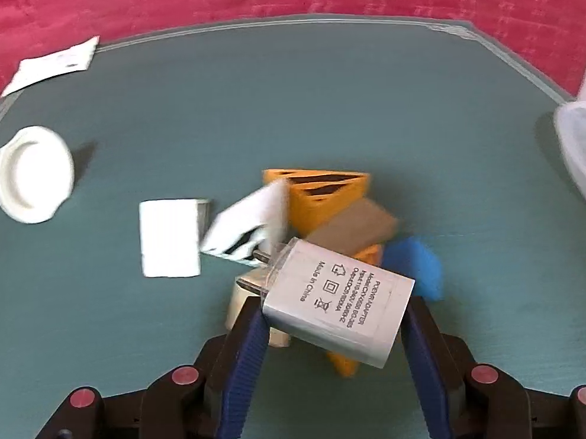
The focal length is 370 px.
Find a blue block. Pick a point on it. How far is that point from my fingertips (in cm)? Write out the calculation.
Where the fingertips would meet: pixel (337, 305), depth ~ 13.1 cm
Blue block: pixel (415, 264), depth ~ 17.9 cm
Forward = object depth - fingertip depth = 17.9 - 13.1 = 4.8 cm
Right of the fingertips ~ 3.9 cm
Down from the fingertips ~ -0.8 cm
Total distance = sqrt(forward**2 + right**2 + down**2) = sqrt(4.8**2 + 3.9**2 + (-0.8)**2) = 6.2 cm
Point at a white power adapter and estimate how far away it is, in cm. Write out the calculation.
Location: (338, 304)
Edge pixels: (269, 279), (399, 326)
Apparent span = sqrt((399 - 269)**2 + (326 - 279)**2) = 138 px
True span ~ 4.2 cm
Distance from the camera = focal length * true span / apparent span = 370 * 4.2 / 138 = 11.3 cm
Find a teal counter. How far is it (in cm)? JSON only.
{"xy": [102, 382], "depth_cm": 13.2}
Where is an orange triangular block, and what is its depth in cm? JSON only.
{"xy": [321, 192], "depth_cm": 19.0}
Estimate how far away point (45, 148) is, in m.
0.194
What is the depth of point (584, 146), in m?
0.307
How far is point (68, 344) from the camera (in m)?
0.142
